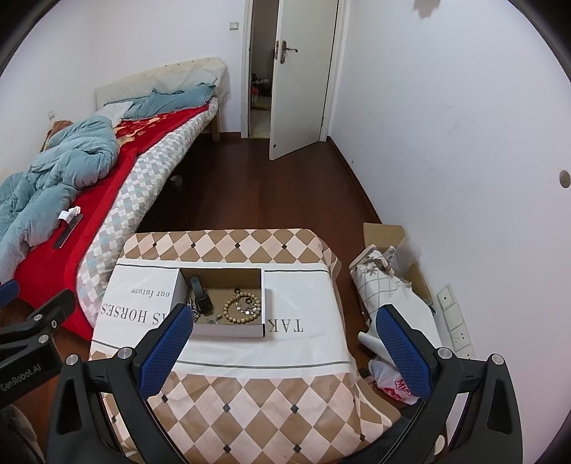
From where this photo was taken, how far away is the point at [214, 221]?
Somewhere near 127.3 cm.
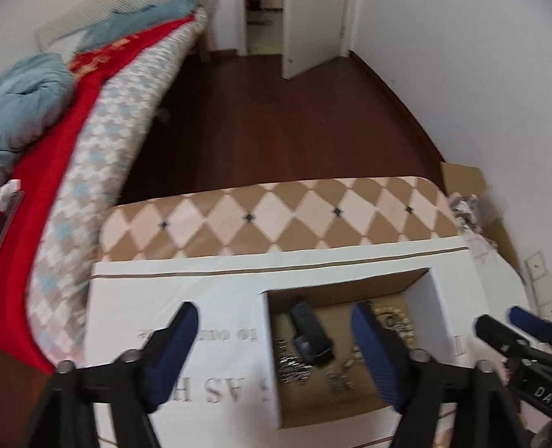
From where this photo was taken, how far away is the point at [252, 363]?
Somewhere near 23.9 cm.
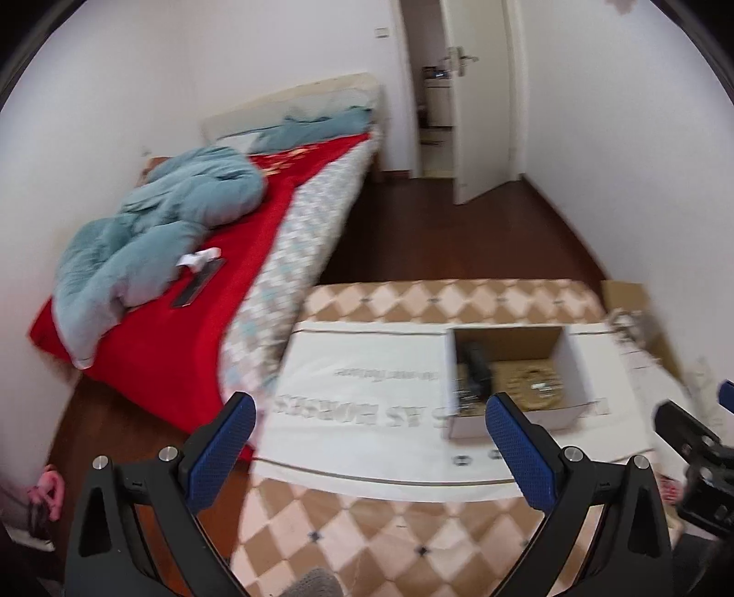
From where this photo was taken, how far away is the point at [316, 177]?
Somewhere near 97.8 cm.
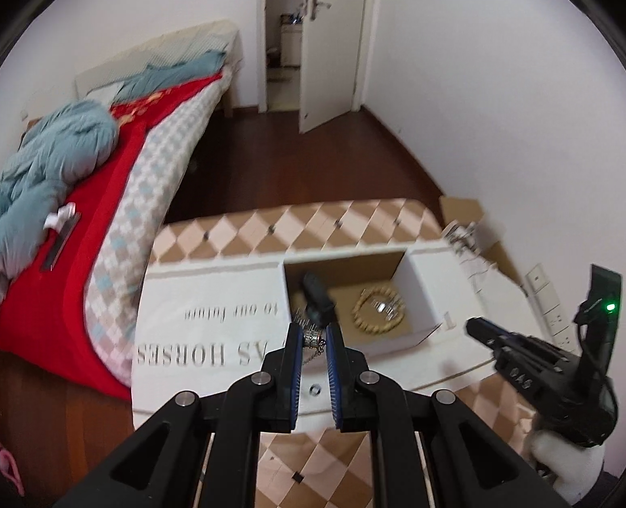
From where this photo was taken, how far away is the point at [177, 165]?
Somewhere near 62.3 cm.
